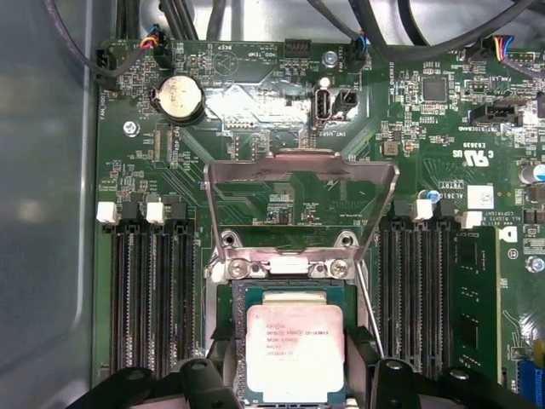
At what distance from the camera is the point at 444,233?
15.7cm

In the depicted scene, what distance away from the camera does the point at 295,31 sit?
178mm

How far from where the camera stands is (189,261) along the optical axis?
0.157 meters

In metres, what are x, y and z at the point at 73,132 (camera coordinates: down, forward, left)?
(-0.033, 0.145, 0.086)

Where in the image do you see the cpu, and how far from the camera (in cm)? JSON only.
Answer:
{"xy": [295, 341], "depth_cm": 14.5}

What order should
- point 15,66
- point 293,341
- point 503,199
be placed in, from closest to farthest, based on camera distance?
point 15,66, point 293,341, point 503,199

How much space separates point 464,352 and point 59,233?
18.0cm

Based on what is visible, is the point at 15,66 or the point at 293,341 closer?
the point at 15,66

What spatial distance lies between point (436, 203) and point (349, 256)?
4.5 centimetres

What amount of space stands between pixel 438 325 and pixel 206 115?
0.149 meters

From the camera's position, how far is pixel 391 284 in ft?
0.524

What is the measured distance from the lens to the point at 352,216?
0.162 metres

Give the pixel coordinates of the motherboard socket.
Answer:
(238, 328)

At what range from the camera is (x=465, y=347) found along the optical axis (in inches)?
5.78

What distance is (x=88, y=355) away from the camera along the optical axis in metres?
0.155

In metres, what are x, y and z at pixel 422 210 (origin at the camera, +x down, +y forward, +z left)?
(0.001, 0.145, -0.065)

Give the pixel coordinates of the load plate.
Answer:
(301,162)

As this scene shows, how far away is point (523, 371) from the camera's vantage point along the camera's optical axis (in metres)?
0.159

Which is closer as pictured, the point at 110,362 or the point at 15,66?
the point at 15,66

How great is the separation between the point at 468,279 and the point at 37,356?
17.5cm
